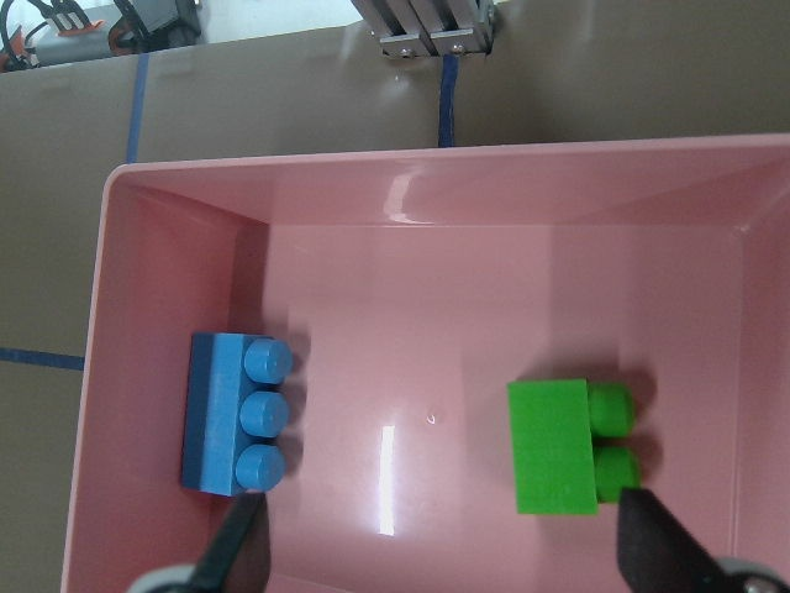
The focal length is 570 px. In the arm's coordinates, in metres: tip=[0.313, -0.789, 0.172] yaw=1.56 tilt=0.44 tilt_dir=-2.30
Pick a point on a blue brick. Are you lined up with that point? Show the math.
Blue brick: at (217, 439)
Going straight down, the gripper lands at: (513, 456)
Gap right in the image: about -0.174 m
Gap up in the image: about 0.007 m
Image right, in the arm's axes = (cos(yaw), sin(yaw)) = (cos(1.56), sin(1.56)) = (0.011, 1.000)
Image up, in the arm's axes = (-sin(yaw), cos(yaw)) = (-1.000, 0.011)
Move = gap right * image right + gap up * image up = -0.174 * (0.011, 1.000) + 0.007 * (-1.000, 0.011) = (-0.009, -0.174) m
New position = tip + move = (0.313, -0.789) + (-0.009, -0.174) = (0.304, -0.963) m
Distance to move = sqrt((-0.009)^2 + (-0.174)^2) = 0.174 m
Lined up (within 0.02 m)? 0.174 >= 0.02, so no
